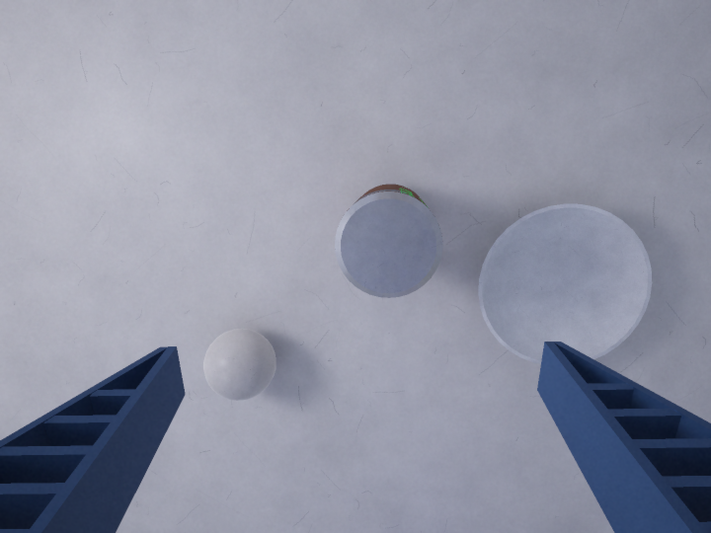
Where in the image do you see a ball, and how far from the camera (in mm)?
[239, 364], 381 mm

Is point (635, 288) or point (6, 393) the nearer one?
point (635, 288)

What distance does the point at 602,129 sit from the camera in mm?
376

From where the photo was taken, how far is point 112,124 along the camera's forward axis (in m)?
0.407

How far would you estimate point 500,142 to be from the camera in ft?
1.261

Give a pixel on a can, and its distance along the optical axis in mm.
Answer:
(388,242), 286 mm

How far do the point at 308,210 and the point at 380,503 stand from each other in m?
0.292

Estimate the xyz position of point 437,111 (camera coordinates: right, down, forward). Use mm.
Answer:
(67, -126, 383)

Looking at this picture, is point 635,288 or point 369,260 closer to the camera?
point 369,260

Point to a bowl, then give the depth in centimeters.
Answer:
[565, 281], 40.0 centimeters

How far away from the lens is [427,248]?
28.4 cm

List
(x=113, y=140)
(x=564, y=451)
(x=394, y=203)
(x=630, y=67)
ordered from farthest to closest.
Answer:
(x=564, y=451), (x=113, y=140), (x=630, y=67), (x=394, y=203)

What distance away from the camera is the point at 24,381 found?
466mm

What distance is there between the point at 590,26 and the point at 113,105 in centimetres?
39.0

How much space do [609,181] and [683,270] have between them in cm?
9.9

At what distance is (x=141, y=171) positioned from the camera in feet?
1.355

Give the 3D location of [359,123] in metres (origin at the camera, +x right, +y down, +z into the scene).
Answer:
(0.004, -0.117, 0.390)

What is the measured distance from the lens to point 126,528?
49.3 centimetres

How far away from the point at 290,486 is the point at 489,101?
15.65 inches

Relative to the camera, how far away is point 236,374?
0.380 meters
